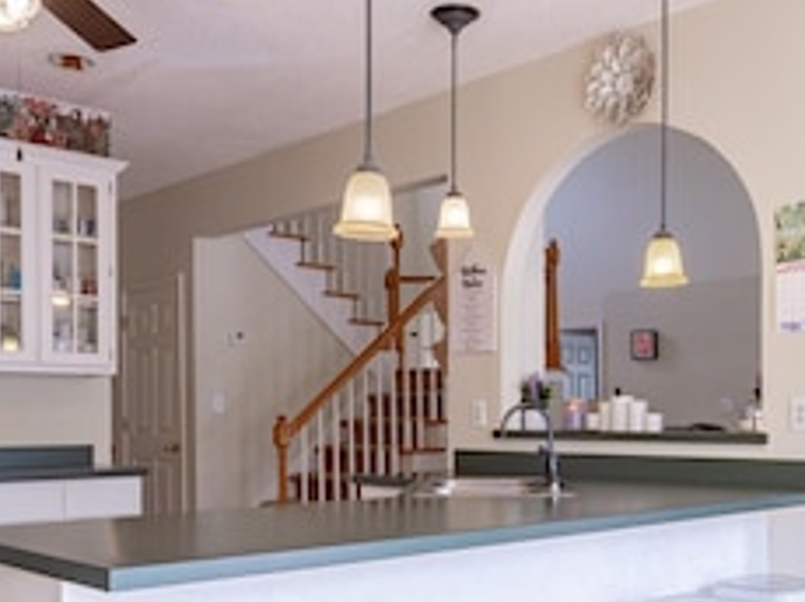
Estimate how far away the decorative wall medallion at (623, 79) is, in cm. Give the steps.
Endpoints: (619, 31), (619, 127)
Physical size ≈ 37.1 cm
Size in pixels = 127 − 31 = 96 px
Focal length ≈ 1080 px
Depth = focal length × physical size / size in pixels = 1080 × 37.1 / 96 = 417.4 cm
